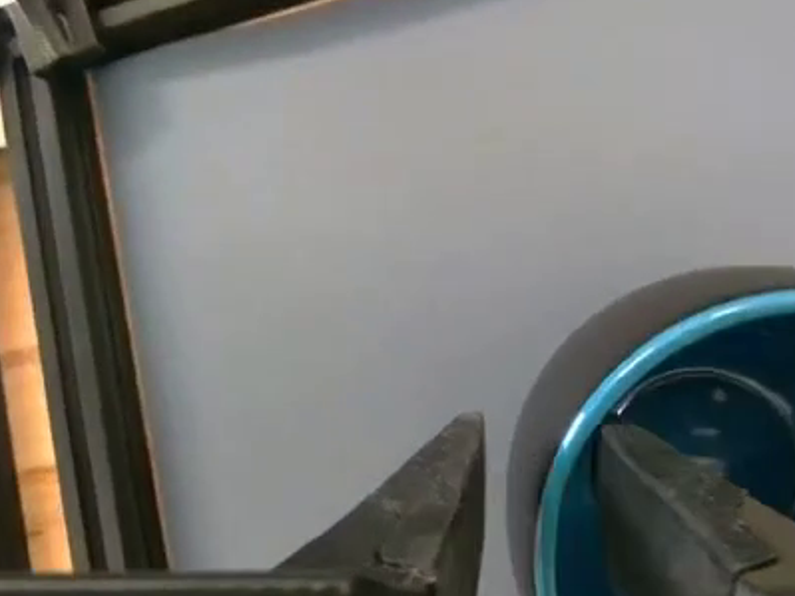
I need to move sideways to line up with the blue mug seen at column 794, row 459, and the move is 7 cm right.
